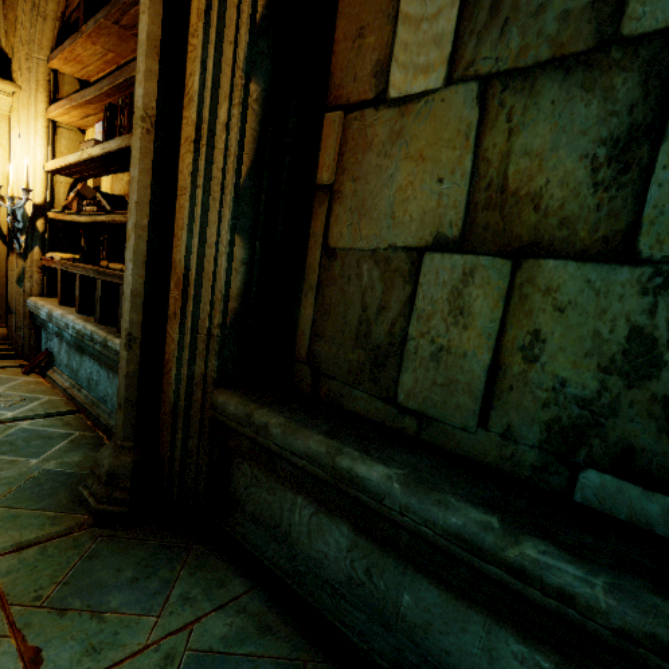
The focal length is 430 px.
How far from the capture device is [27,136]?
4.82 metres

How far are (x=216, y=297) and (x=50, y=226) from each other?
158 inches

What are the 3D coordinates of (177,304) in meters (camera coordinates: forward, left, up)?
(2.33, 0.87, 0.17)

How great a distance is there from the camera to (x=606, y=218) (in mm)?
1597

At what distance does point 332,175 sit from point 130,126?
2.17 metres

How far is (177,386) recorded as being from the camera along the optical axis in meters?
2.40

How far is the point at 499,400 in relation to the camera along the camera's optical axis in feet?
6.05

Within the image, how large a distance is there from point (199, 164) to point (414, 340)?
56.9 inches

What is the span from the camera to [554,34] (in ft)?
5.59

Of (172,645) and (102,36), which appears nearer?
(172,645)

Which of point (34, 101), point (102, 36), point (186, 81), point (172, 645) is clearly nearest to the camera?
point (172, 645)

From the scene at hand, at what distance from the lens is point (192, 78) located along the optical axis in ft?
7.38

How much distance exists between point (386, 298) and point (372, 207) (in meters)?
0.48

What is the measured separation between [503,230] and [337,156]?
1.05 meters

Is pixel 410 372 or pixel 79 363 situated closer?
pixel 410 372

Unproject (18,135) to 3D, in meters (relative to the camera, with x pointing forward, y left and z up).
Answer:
(4.80, 3.67, 2.31)

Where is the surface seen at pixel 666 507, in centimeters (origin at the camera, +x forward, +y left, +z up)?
(149, -110, -57)

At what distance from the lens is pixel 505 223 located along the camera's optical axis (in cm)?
182

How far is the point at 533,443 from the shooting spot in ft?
5.77

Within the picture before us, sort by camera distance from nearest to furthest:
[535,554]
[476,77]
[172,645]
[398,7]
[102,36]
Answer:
[535,554] < [172,645] < [476,77] < [398,7] < [102,36]

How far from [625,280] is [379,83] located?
149cm

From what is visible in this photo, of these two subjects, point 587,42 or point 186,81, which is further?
point 186,81

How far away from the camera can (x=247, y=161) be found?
2272 millimetres
